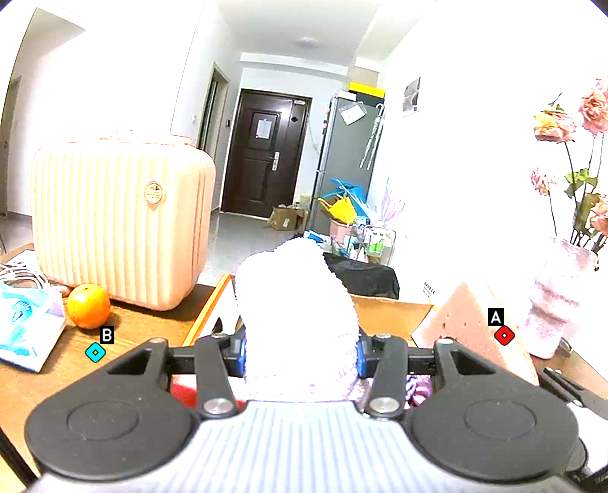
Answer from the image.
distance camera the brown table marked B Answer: 25.6 centimeters
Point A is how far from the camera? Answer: 14.2 centimeters
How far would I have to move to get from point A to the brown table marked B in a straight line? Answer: 39.7 centimeters
